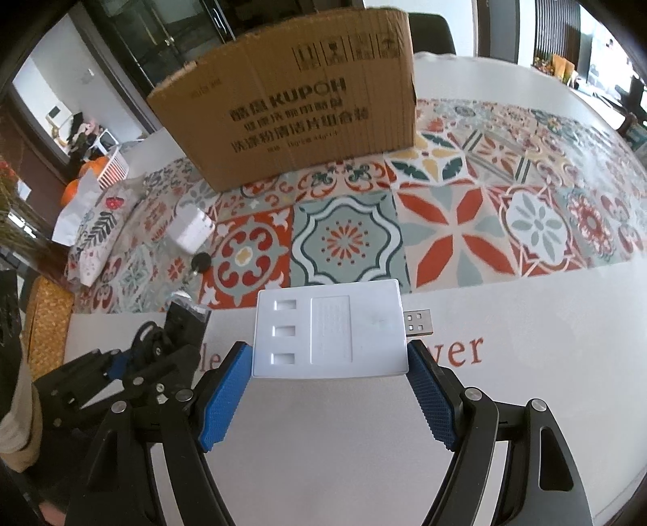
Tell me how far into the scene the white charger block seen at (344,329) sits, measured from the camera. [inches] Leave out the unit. 4.5
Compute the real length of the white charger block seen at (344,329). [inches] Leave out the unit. 2.9
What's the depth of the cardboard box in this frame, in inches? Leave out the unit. 6.5
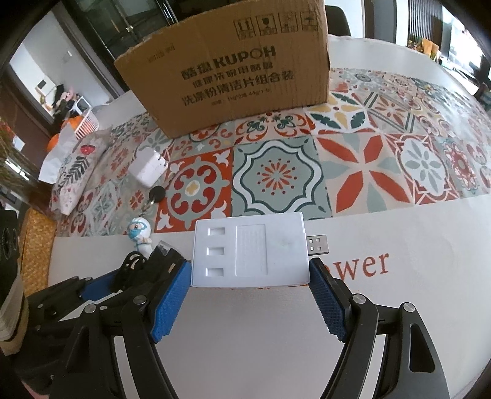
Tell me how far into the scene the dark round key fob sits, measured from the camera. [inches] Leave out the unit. 8.2
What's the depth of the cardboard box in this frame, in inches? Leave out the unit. 5.9
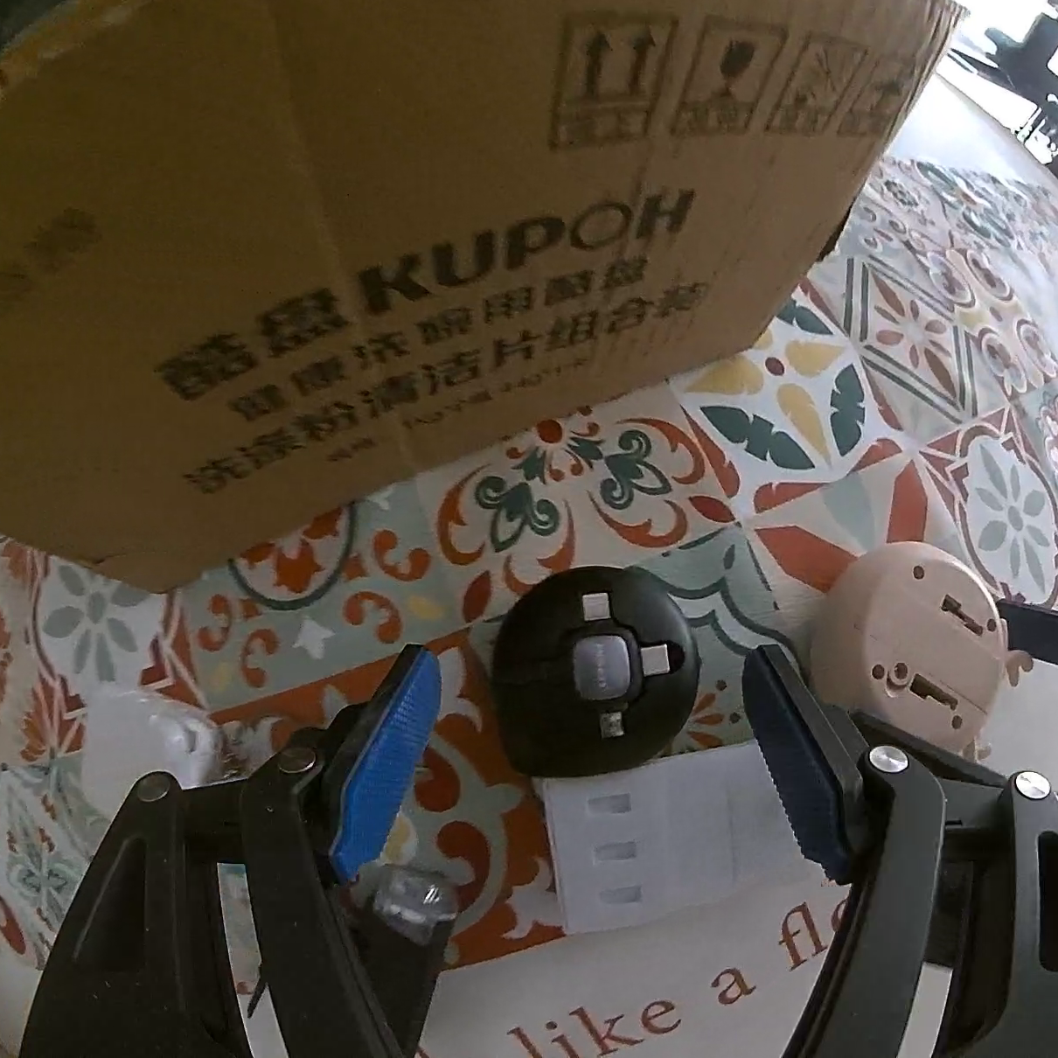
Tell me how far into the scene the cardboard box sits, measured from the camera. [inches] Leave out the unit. 2.3
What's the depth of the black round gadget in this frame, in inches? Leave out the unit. 5.0
